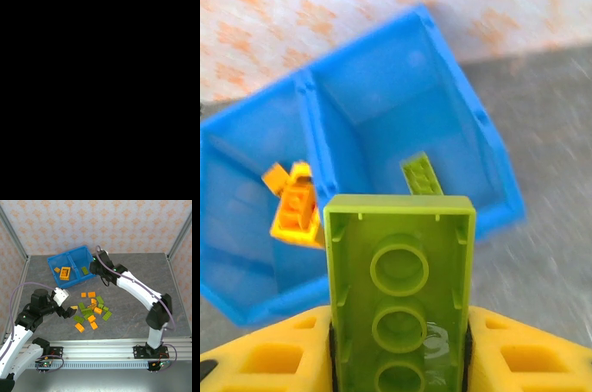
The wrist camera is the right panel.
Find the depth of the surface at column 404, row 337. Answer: I'd estimate 8.1 cm.
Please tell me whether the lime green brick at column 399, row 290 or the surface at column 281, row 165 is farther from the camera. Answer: The surface at column 281, row 165.
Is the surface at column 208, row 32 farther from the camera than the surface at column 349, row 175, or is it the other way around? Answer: Looks like the surface at column 208, row 32.
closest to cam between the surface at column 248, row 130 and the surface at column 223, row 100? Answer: That would be the surface at column 248, row 130.
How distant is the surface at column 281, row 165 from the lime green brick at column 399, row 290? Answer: That's roughly 43.8 cm.
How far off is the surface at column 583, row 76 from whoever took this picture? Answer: It's roughly 38.2 cm from the lens.
